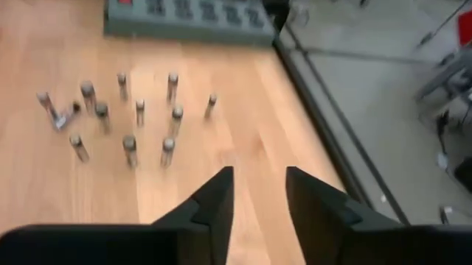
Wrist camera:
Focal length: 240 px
To reach the black-and-silver battery near (74,139), the hand has to go left.
The gripper's remaining advance to be level with the black-and-silver battery near (74,139) is 14.4 centimeters.
